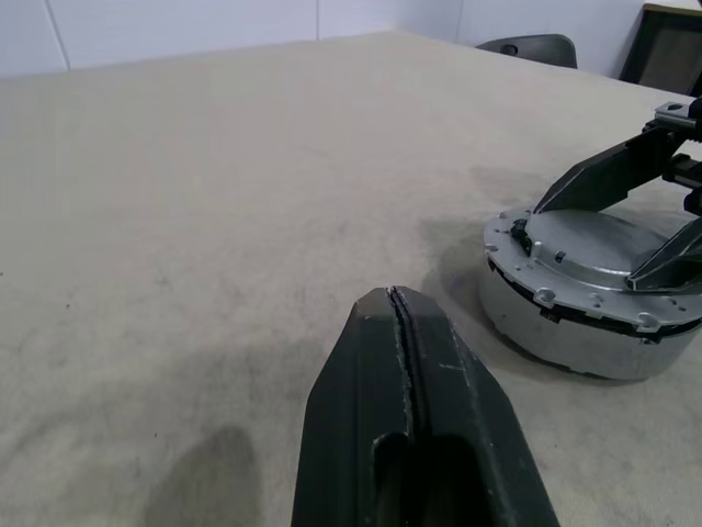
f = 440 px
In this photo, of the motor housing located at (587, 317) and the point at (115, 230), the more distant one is the point at (115, 230).
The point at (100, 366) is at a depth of 17.5 centimetres.
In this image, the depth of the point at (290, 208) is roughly 28.3 centimetres.
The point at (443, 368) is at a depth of 6.6 centimetres.
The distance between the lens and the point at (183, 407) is 16.0 centimetres.
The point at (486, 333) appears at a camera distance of 19.3 centimetres.
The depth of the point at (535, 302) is 16.8 centimetres.
